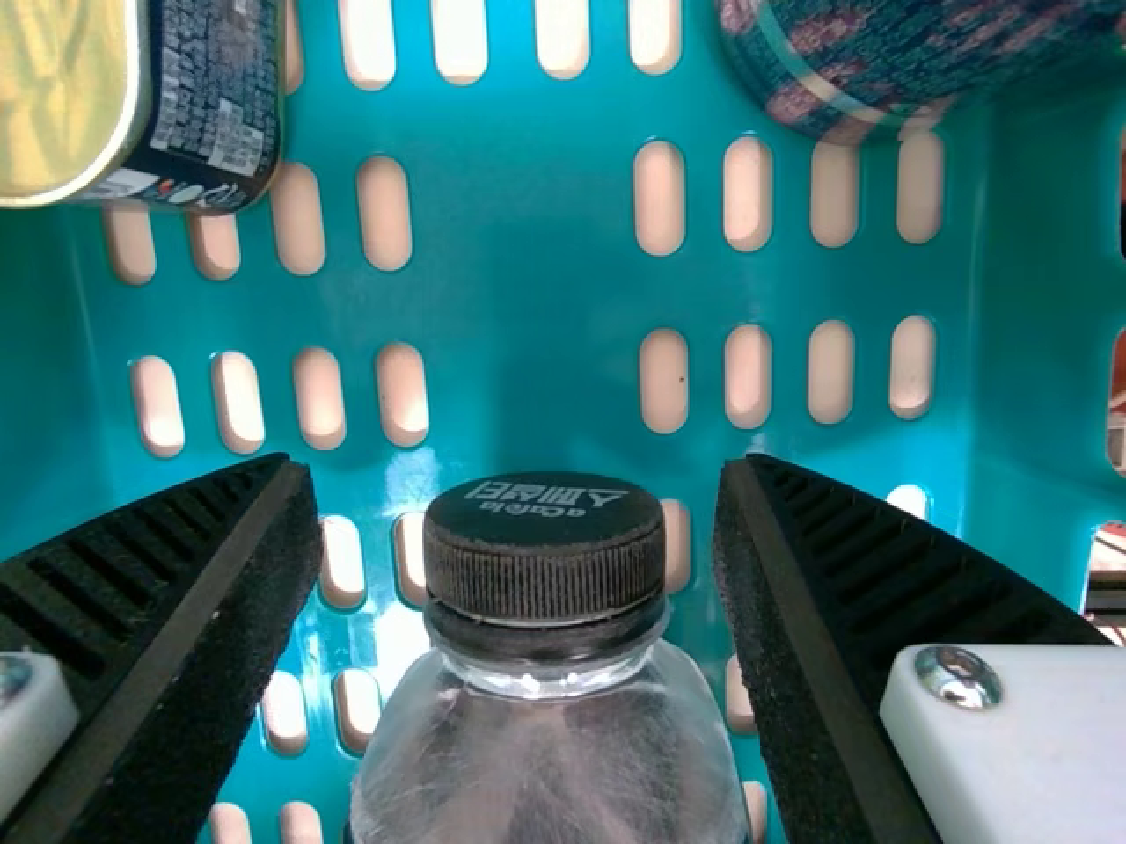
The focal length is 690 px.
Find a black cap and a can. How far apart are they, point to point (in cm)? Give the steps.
Black cap: pixel (546, 561), depth ~ 9.5 cm
Can: pixel (146, 101), depth ~ 9.0 cm
Offset in the image plane ~ 8.1 cm
Depth offset = 9.5 - 9.0 = 0.5 cm
Distance = sqrt(offset in the image plane**2 + depth offset**2) = sqrt(8.1**2 + 0.5**2) = 8.1 cm
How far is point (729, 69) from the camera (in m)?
0.132
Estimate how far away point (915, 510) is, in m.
0.152
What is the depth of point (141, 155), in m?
0.094
